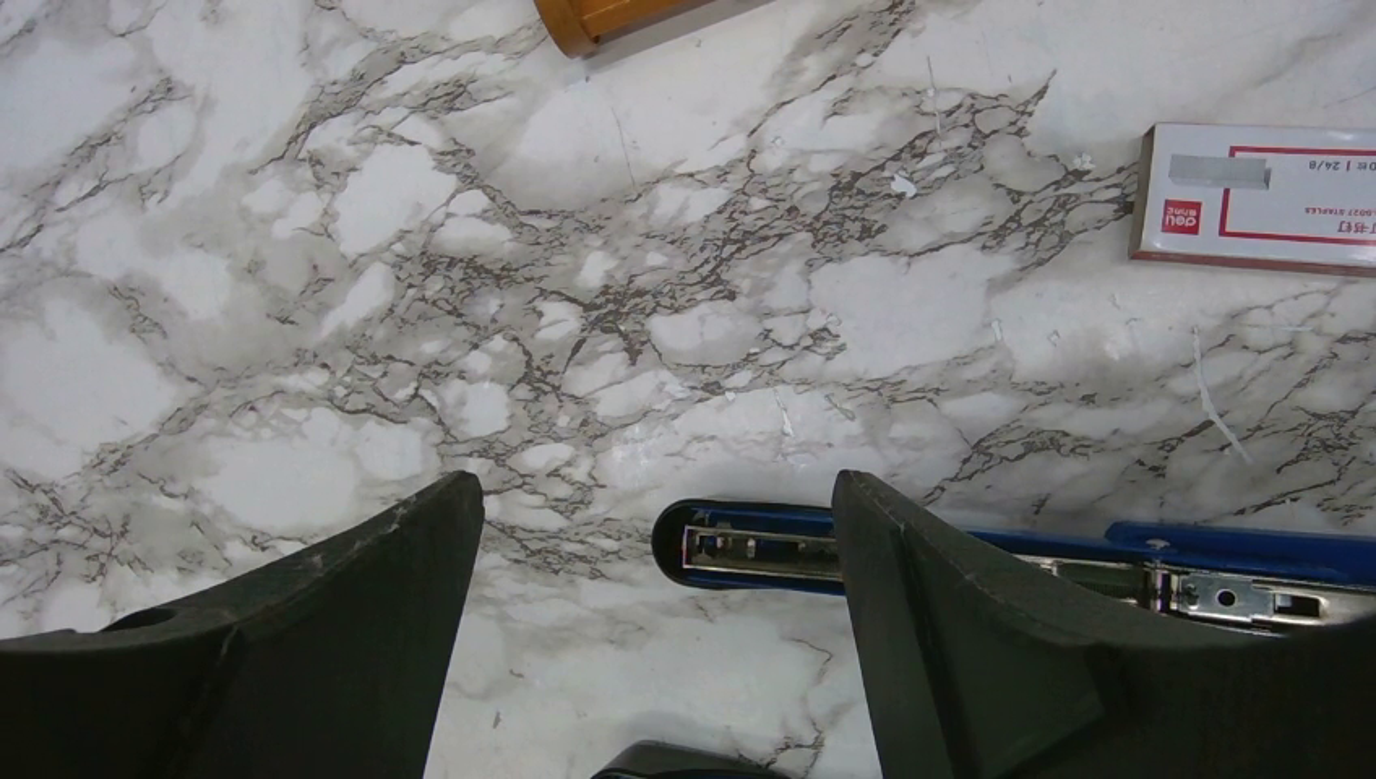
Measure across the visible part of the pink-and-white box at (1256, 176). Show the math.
Real size ≈ 4.1 cm
Edges: (1253, 266), (1258, 127)
Apparent size = √((1258 − 1253)² + (266 − 127)²) = 139 px
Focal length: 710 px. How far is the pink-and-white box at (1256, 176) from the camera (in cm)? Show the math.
Distance = focal length × real size ÷ apparent size = 710 × 4.1 ÷ 139 = 20.9 cm
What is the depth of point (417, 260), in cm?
28.0
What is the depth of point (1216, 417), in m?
0.209
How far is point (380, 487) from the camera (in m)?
0.279
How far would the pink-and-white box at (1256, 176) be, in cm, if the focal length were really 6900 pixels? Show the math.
Distance = focal length × real size ÷ apparent size = 6900 × 4.1 ÷ 139 = 203.5 cm
